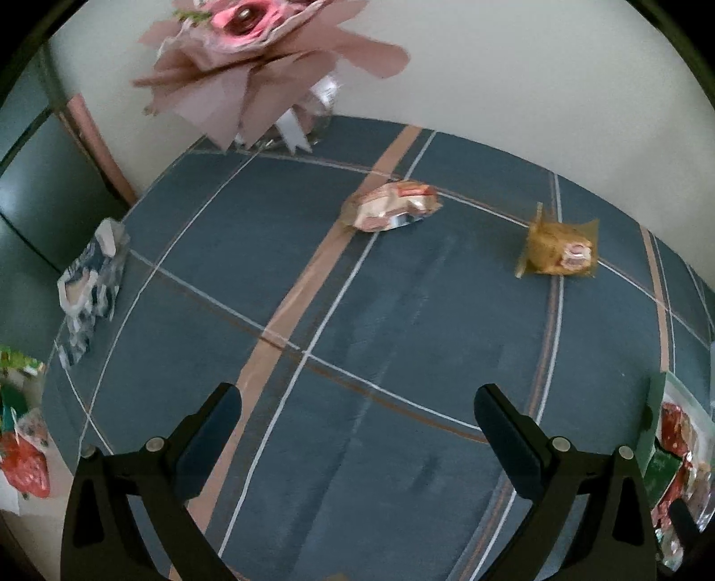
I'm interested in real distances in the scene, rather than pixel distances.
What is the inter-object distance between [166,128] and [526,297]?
34.48 inches

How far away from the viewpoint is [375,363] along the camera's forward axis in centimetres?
21.2

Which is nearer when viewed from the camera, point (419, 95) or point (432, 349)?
point (432, 349)

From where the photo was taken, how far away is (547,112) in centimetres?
23.9

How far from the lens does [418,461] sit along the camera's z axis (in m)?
0.177

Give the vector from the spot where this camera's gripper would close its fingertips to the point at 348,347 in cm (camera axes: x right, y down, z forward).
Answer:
(-0.6, -0.2, 8.9)

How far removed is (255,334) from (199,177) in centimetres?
30.6

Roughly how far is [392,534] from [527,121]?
501mm

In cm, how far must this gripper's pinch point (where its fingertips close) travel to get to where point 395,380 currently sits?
8.3

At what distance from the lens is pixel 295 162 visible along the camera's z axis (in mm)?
334

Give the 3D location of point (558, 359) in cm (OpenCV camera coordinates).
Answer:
(18.4, 4.7, 19.7)

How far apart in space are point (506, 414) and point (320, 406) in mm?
150

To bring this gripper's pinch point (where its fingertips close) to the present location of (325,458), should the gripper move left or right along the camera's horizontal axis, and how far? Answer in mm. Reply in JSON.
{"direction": "left", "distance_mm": 23}

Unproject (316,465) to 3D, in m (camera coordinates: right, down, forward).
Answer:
(-0.030, 0.118, 0.181)

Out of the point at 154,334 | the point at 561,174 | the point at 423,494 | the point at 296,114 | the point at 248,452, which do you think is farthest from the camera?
the point at 561,174

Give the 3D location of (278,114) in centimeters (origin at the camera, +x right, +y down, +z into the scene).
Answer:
(-7.8, -19.4, 21.9)

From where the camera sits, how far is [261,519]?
16.0 centimetres

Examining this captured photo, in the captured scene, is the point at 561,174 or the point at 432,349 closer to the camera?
the point at 432,349

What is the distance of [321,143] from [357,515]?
0.441m

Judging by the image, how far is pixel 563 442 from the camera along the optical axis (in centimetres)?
6.0

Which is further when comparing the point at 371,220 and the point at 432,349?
the point at 371,220

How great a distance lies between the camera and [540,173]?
0.305 metres

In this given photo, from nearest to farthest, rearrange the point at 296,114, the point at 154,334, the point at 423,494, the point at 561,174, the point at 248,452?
the point at 423,494
the point at 248,452
the point at 154,334
the point at 296,114
the point at 561,174

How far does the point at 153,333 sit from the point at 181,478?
0.824 feet

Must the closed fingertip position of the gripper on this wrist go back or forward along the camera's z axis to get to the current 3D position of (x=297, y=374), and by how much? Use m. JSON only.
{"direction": "forward", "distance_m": 0.082}

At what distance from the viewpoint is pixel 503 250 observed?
24.9cm

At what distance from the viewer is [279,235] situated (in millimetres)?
276
